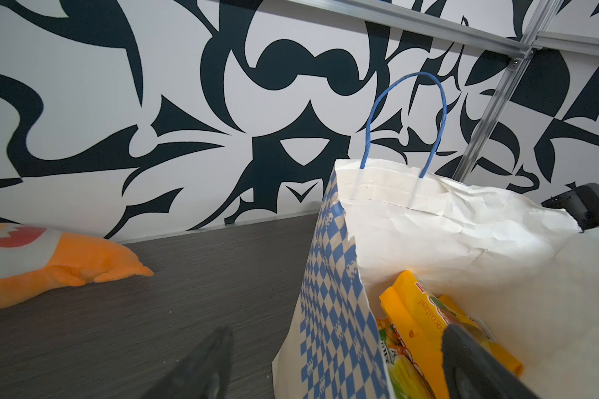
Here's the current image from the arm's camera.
To tap the orange plush toy at (x=52, y=267) on the edge nearest to the gripper, which edge should the gripper aim for, left or right as seen by the camera?
right

If the orange plush toy at (x=52, y=267) and the yellow-orange mango packet at (x=422, y=314) were packed into a tray keeping their left-to-right order from the photo, which end would the orange plush toy at (x=52, y=267) go in, right or left?
left

Which side edge, right or left, would the yellow-orange mango packet at (x=422, y=314) leave the frame through if it took the shortest horizontal path out?
right

